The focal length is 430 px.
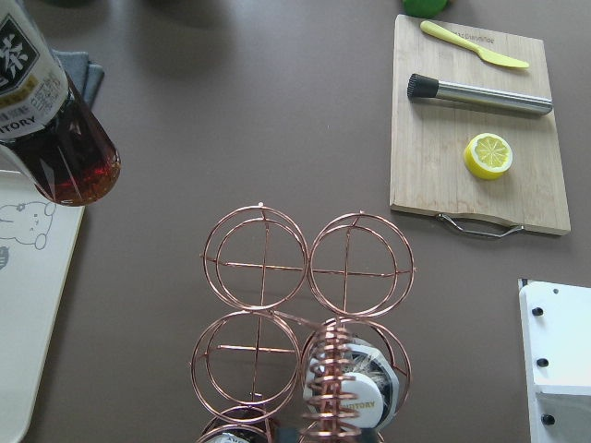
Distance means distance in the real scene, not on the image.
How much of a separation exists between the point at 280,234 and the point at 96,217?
21.9 cm

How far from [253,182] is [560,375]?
0.42m

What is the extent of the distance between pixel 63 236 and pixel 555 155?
0.65 meters

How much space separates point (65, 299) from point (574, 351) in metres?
0.58

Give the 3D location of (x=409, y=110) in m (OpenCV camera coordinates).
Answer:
(0.159, -0.160, 0.602)

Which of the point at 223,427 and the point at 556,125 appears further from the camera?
the point at 556,125

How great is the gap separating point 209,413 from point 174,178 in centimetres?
27.8

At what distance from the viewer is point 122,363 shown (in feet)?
1.49

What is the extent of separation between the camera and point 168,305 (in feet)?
1.58

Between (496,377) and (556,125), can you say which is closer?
(496,377)

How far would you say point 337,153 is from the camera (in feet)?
1.90

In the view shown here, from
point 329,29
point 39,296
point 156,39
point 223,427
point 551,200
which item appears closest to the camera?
point 223,427

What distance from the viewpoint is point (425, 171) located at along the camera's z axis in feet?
1.85

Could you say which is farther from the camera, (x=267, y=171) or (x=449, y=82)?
(x=449, y=82)

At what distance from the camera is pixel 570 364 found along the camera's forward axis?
491 millimetres

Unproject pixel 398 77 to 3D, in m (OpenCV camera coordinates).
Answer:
(0.148, -0.212, 0.622)

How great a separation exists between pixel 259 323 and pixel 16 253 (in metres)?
0.29

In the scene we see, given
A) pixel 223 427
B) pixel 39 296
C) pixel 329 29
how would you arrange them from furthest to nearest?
pixel 329 29, pixel 39 296, pixel 223 427

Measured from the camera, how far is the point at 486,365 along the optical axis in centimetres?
49.4

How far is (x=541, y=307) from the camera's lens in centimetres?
51.3

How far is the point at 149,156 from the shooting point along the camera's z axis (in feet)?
1.79

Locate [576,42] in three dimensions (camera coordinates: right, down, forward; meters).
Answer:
(0.464, -0.299, 0.704)

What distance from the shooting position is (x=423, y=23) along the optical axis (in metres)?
0.66
